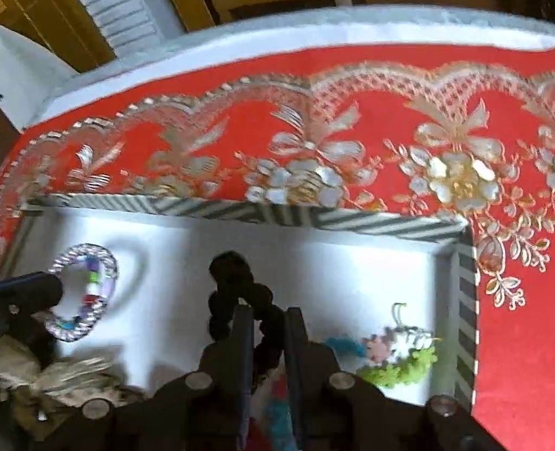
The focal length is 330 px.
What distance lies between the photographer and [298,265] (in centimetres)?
18.8

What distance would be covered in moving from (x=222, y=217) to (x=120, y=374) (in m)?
0.12

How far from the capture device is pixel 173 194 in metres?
0.24

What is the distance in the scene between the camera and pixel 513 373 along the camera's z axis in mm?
132

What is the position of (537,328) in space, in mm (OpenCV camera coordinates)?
(148, 57, 138)

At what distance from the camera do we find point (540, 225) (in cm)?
16.5

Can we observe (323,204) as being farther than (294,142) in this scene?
No

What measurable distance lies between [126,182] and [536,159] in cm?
33.0

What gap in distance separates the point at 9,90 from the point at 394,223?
93.4 centimetres

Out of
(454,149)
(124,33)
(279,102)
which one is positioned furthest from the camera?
(124,33)

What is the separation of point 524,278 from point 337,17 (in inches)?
12.88

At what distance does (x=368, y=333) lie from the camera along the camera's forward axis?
16.2cm

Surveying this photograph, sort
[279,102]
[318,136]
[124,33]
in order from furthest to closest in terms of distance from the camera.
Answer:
[124,33] → [279,102] → [318,136]

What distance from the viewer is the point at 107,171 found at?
278 millimetres

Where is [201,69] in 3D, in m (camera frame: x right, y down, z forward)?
(-0.081, -0.170, 0.325)

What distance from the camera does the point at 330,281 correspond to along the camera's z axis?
0.18m

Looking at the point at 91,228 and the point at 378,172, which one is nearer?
the point at 378,172

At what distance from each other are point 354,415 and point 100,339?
0.634ft

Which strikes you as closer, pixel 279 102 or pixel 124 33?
pixel 279 102

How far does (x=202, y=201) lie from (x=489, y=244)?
0.564 feet

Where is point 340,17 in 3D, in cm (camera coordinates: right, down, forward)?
(7.5, -24.0, 32.3)

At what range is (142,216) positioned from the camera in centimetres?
21.8

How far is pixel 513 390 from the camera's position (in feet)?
0.42
